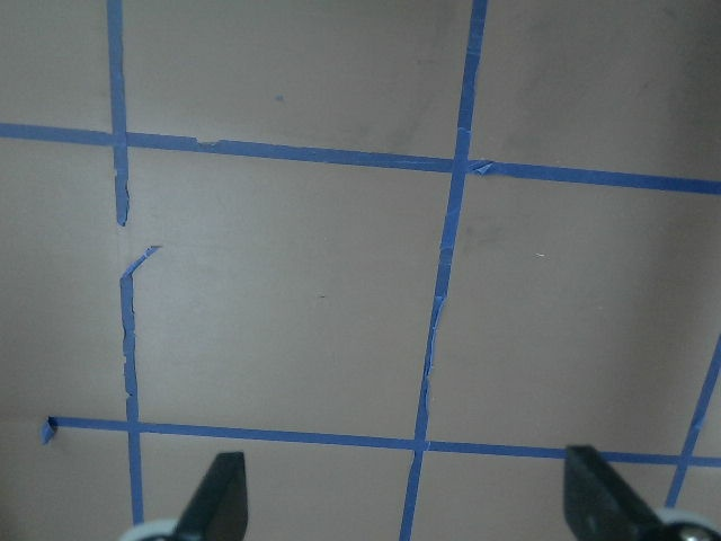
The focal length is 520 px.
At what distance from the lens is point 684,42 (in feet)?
1.170

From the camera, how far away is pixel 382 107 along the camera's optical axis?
0.366 metres

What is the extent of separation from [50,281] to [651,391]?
494 millimetres

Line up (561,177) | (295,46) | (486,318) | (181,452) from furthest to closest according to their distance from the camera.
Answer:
(181,452), (486,318), (561,177), (295,46)

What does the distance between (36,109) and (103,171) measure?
2.32 inches

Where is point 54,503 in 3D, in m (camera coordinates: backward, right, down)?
(-0.464, -0.274, 0.206)

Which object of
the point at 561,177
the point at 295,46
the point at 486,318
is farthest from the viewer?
the point at 486,318

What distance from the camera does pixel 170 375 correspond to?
1.402 ft

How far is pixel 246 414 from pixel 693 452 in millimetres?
392

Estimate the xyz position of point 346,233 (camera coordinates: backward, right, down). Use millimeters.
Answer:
(-394, -12, -29)

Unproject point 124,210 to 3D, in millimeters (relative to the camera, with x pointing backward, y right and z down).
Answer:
(-385, -175, -46)

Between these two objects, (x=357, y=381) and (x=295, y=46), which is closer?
(x=295, y=46)

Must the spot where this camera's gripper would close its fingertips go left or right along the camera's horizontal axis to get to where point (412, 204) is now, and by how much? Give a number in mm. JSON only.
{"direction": "right", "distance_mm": 26}

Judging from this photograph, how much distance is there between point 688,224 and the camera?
39.6 cm

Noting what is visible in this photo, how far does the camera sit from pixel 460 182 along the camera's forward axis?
15.09 inches

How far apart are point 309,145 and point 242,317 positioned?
5.64 inches

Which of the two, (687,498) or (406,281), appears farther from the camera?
(687,498)

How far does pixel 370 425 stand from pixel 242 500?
31.1cm

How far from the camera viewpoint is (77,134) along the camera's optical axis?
1.208ft

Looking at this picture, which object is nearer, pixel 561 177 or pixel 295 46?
pixel 295 46

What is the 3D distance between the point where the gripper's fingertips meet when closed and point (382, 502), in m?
0.343

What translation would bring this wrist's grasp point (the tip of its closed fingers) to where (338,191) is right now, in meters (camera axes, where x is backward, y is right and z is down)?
(-0.223, -0.029, -0.117)

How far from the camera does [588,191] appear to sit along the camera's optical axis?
0.387m

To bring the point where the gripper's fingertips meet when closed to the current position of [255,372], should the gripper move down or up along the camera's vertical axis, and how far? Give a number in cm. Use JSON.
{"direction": "down", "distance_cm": 2.4}

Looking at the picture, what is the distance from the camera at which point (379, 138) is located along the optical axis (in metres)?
0.373

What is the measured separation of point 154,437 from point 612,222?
0.410 metres

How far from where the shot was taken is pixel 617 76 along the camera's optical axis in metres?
0.363
